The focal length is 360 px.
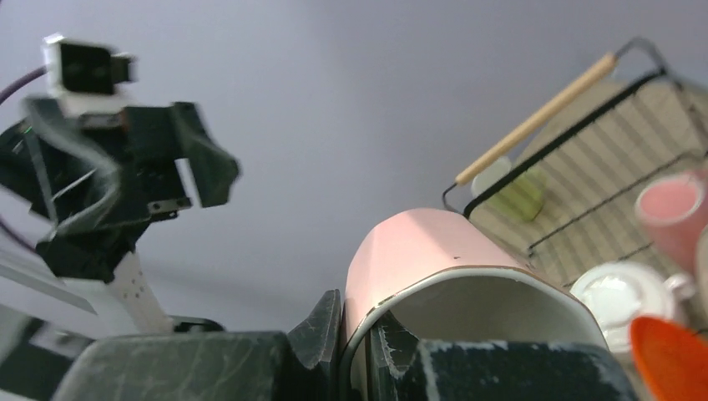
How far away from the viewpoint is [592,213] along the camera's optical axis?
564mm

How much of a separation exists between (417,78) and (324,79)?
184mm

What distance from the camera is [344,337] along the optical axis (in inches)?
4.05

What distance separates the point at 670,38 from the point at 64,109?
77.6 centimetres

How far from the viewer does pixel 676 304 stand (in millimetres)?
379

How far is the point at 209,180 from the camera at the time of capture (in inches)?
11.05

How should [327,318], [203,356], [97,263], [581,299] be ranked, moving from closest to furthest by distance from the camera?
[203,356] → [327,318] → [97,263] → [581,299]

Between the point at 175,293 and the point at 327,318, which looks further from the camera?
the point at 175,293

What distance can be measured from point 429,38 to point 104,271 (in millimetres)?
647

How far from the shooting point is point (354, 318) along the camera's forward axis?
4.02 inches

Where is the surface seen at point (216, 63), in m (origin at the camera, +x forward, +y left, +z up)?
(0.670, 0.268, 0.265)

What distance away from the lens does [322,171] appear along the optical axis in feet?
2.53

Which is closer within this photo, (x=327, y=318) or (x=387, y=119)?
(x=327, y=318)

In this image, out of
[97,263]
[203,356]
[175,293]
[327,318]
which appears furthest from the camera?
[175,293]

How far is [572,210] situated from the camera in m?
0.60

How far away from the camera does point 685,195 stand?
0.35 metres

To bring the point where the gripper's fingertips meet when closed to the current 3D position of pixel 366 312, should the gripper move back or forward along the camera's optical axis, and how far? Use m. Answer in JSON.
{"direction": "back", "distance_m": 0.048}

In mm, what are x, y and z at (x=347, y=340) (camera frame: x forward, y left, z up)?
(94, 3, -35)

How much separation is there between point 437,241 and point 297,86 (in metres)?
0.64

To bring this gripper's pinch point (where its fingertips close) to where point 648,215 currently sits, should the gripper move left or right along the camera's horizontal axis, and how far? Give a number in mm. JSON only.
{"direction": "right", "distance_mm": 303}

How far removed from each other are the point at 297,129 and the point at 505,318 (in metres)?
0.65

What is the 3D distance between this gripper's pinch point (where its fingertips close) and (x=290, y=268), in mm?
732

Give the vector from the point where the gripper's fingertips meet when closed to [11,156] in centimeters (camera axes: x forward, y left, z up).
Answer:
(16.2, 29.9, 7.8)

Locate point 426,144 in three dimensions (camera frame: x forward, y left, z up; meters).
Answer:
(0.774, -0.140, 0.131)

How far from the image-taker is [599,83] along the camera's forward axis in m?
0.49

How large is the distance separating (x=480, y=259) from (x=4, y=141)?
401mm

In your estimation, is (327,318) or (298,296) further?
(298,296)
